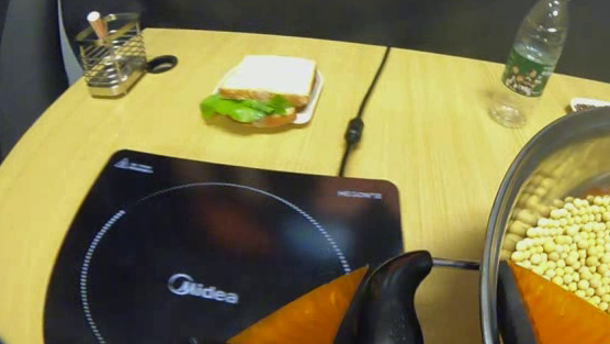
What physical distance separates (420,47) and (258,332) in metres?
0.634

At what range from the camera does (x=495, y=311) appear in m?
0.098

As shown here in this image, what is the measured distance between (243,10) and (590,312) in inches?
28.53

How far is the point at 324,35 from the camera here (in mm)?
635

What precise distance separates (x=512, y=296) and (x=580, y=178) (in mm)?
143

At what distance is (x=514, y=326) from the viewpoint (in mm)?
86

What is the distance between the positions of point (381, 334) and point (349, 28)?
627 mm

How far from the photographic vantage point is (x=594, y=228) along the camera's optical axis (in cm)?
17.0

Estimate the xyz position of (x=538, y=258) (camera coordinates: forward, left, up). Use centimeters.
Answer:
(16.6, -12.8, -6.4)

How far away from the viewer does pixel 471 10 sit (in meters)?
0.502

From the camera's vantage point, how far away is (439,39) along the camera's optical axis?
0.569m

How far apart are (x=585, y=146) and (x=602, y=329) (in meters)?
0.150

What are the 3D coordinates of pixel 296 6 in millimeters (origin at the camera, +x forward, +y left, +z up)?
(599, 36, 345)

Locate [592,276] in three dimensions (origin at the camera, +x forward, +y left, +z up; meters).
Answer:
(0.151, -0.161, -0.082)

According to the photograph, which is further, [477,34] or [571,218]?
[477,34]

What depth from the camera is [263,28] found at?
25.78 inches

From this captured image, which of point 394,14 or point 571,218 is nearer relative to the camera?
point 571,218

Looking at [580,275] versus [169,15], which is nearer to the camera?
[580,275]

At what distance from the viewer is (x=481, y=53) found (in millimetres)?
564

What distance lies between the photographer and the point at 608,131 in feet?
0.517

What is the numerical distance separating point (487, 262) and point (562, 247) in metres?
0.105
